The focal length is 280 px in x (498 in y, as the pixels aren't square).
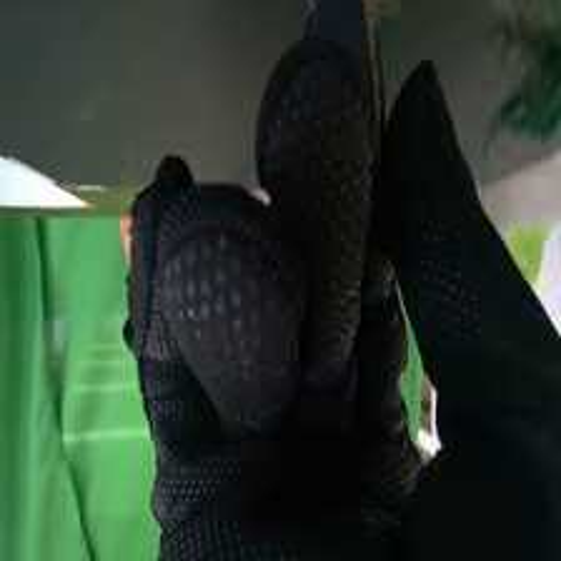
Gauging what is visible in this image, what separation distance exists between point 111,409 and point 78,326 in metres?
0.229

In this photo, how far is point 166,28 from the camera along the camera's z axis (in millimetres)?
112

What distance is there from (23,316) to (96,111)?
4.433ft

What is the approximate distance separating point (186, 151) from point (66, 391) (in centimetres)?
124.9

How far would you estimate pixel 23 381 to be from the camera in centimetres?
112.0

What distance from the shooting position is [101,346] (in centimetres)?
114.7

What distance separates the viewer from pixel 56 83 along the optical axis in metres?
0.134

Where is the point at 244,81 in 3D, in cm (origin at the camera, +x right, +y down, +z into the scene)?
(-2.0, -5.6, 14.4)

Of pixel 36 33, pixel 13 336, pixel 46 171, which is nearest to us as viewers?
pixel 36 33

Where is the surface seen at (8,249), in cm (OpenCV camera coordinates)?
(-105.2, -6.3, 107.7)

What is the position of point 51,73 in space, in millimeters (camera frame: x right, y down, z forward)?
(-106, -53, 128)

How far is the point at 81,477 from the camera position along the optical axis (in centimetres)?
112.1

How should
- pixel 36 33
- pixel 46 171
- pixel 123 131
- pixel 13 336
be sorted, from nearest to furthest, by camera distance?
1. pixel 36 33
2. pixel 123 131
3. pixel 46 171
4. pixel 13 336

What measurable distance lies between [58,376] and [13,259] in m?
0.304

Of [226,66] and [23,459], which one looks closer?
[226,66]

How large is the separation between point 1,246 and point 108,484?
64.9 centimetres

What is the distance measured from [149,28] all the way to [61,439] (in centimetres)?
136.3

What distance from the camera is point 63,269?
1.128m

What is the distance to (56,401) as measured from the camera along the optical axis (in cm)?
112.1

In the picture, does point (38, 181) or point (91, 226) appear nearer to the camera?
point (38, 181)

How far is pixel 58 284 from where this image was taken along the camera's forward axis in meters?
1.125

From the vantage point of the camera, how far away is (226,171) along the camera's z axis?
23.2cm

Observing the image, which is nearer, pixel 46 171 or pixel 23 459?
pixel 46 171
